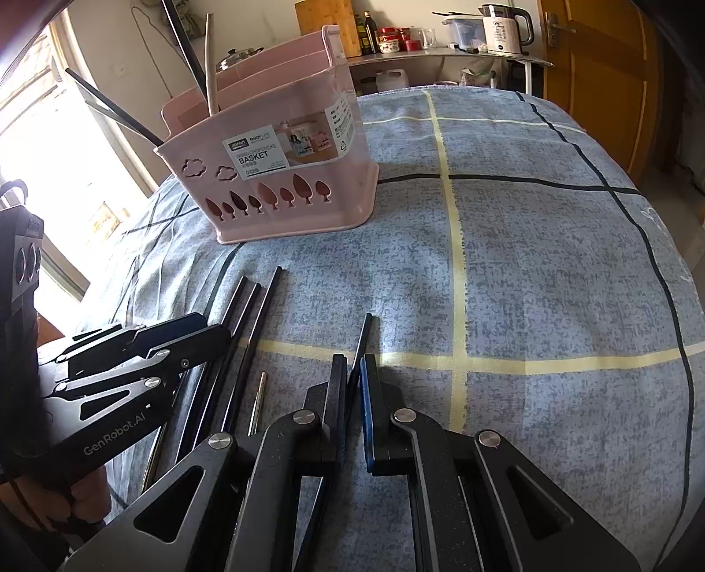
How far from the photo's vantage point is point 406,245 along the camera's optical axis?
0.535ft

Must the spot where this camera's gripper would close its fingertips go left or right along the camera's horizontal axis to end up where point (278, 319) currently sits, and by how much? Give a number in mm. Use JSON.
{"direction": "left", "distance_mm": 45}

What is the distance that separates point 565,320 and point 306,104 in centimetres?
17.8

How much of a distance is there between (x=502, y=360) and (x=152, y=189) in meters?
1.643

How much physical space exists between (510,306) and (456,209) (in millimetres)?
83

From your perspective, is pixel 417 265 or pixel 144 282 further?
pixel 144 282

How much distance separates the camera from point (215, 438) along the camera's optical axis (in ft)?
0.217

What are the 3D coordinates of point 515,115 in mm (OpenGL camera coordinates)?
(221, 241, -253)

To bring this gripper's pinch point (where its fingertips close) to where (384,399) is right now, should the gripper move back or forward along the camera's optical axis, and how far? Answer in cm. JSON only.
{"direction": "back", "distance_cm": 3.9}

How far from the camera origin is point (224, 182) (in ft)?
0.566

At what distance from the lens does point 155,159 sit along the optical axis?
1020 mm

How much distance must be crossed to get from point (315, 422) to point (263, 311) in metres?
0.100

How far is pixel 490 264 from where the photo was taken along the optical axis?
0.455ft

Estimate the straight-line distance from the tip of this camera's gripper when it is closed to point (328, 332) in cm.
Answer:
2.6

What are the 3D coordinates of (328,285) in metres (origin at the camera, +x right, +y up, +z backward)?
(-0.013, 0.006, -0.162)

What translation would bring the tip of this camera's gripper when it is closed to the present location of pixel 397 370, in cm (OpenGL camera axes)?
(2.1, 0.2, 0.8)

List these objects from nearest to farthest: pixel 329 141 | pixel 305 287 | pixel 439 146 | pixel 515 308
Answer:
pixel 515 308, pixel 329 141, pixel 305 287, pixel 439 146

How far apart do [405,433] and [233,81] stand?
0.919 feet

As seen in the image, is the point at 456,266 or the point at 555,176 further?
the point at 555,176

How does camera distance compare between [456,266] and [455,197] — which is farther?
[455,197]

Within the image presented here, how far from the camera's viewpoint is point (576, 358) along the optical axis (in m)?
0.095

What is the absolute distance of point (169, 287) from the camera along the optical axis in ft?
0.692

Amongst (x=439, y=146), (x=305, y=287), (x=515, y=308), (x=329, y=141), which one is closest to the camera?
(x=515, y=308)

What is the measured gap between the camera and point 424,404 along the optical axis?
0.109 m

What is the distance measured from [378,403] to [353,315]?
0.066 meters

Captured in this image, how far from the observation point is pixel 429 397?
110 millimetres

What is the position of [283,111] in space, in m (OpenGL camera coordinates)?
(-0.037, 0.103, -0.123)
